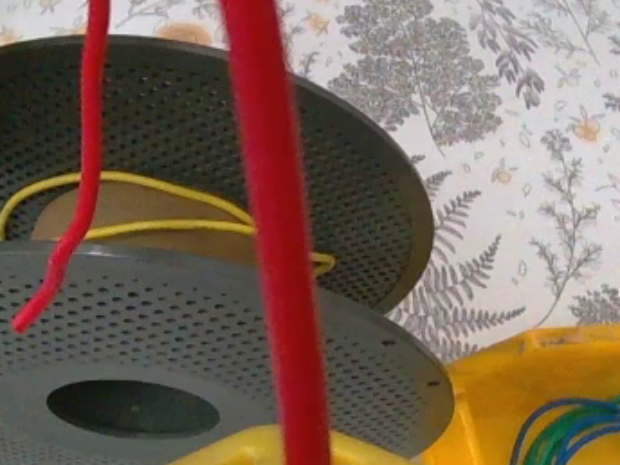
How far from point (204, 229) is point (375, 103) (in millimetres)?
252

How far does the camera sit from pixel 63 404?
0.214 metres

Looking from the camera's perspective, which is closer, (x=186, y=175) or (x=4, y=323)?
(x=4, y=323)

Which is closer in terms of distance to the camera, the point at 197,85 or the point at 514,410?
the point at 197,85

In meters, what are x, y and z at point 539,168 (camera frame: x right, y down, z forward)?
(0.133, -0.038, 0.414)

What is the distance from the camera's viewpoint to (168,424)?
0.229m

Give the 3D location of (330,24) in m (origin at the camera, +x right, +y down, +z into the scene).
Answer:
(0.014, -0.140, 0.466)

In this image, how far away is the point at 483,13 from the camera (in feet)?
1.571

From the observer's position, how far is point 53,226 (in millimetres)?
219

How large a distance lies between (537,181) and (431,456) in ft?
0.606

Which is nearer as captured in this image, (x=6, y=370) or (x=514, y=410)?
(x=6, y=370)

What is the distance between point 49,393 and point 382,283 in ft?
0.399

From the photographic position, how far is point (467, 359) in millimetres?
292

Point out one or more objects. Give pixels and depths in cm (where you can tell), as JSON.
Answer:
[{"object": "red cable", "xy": [246, 123]}, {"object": "spool", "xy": [110, 318], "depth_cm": 16.7}, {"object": "yellow bin", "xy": [615, 361], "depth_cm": 28.6}]

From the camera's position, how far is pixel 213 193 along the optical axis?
21.5 cm

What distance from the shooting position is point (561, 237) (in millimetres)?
390

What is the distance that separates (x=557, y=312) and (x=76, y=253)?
0.927 feet

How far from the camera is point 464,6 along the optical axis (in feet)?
1.579
